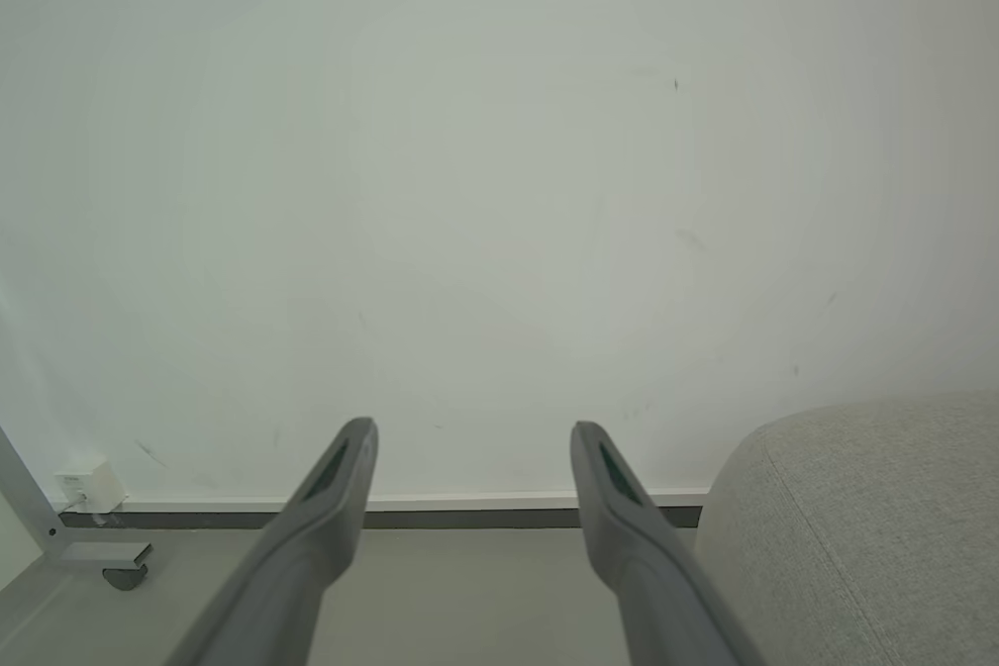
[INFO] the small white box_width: 96 millimetres
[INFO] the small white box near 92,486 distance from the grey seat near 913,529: 1128 millimetres
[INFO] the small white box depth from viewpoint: 877 millimetres
